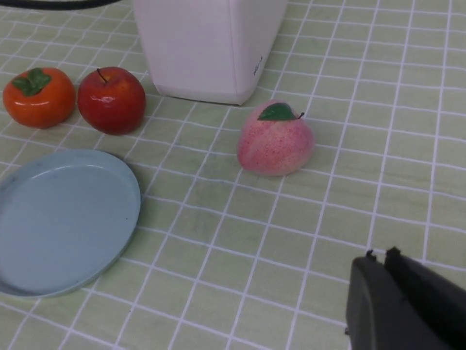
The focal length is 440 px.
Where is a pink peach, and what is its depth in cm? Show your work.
Position in the image: (276, 141)
Opposite edges: (247, 170), (297, 118)
Span in pixels = sqrt((297 - 247)^2 + (170 - 118)^2) = 72 px
Actual span: about 7.4 cm
Depth = focal length * actual span / span in pixels = 440 * 7.4 / 72 = 45.2 cm
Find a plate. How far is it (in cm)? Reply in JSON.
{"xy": [56, 218], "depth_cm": 49.3}
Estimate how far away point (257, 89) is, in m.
0.57
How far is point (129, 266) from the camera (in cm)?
44.3
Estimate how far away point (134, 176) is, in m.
0.49
